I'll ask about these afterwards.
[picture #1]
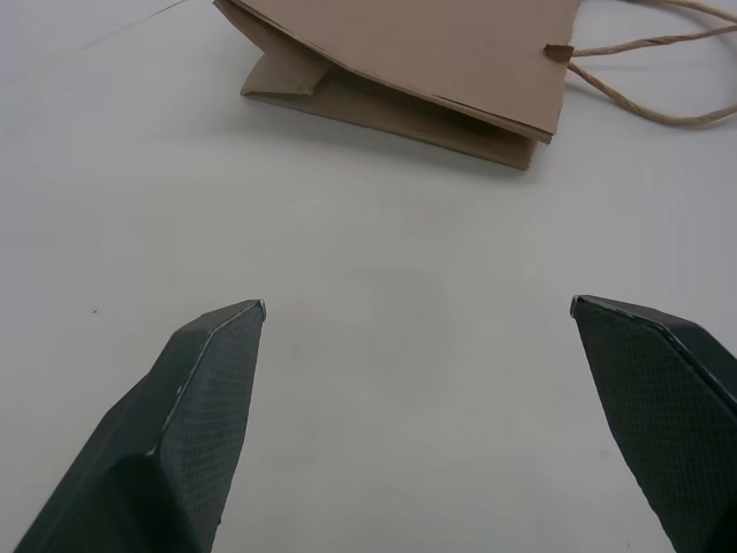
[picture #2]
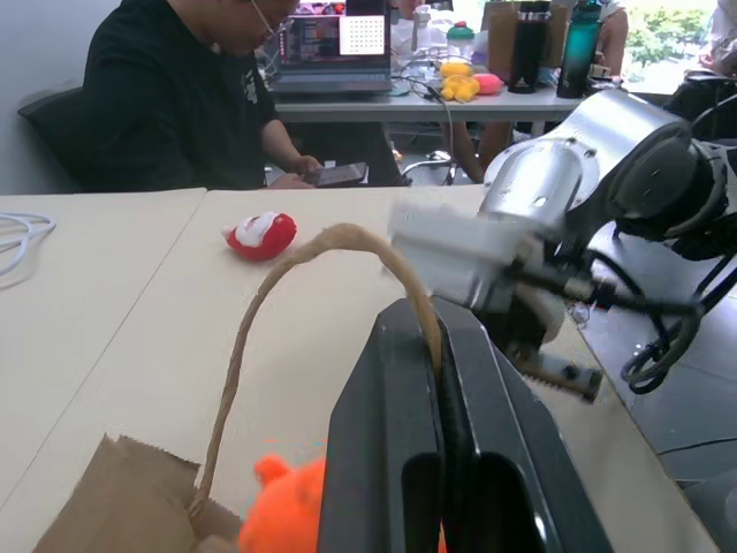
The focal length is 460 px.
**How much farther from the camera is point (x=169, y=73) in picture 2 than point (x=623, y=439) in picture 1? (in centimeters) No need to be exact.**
76

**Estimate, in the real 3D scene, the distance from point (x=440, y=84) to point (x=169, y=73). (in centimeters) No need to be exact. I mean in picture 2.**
63

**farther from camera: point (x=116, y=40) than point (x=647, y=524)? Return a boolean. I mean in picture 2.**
True

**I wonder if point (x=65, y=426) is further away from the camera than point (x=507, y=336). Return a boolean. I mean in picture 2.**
True

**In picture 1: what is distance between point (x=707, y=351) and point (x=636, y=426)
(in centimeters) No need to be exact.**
2

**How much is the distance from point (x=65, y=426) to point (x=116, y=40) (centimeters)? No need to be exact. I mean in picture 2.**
78

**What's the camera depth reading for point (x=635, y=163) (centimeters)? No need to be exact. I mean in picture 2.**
25

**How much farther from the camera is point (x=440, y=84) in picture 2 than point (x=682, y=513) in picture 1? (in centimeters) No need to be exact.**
107

